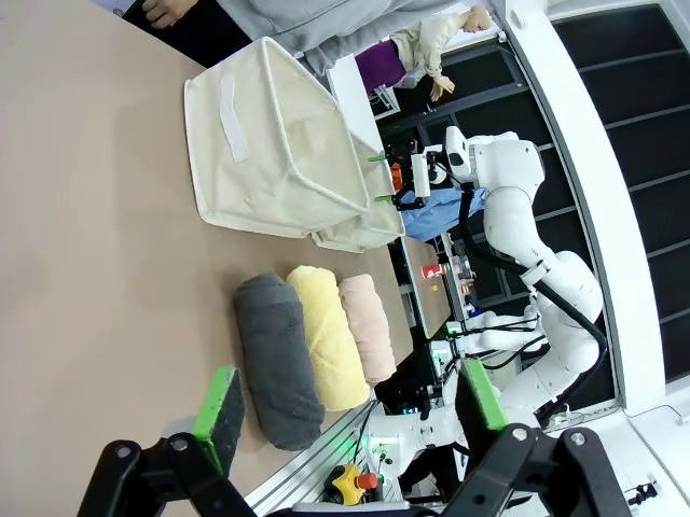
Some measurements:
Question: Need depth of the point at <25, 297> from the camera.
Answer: About 22.1 centimetres.

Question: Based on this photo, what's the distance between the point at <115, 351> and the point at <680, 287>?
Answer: approx 465.8 centimetres

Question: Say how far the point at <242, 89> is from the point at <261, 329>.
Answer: Roughly 29.1 centimetres in a straight line.

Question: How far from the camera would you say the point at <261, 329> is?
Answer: Roughly 43.3 centimetres from the viewpoint.

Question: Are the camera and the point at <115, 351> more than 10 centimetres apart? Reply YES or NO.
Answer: YES.

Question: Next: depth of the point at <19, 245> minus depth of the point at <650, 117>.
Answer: Looks like -284.5 centimetres.

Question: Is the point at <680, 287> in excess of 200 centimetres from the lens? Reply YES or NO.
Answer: YES.

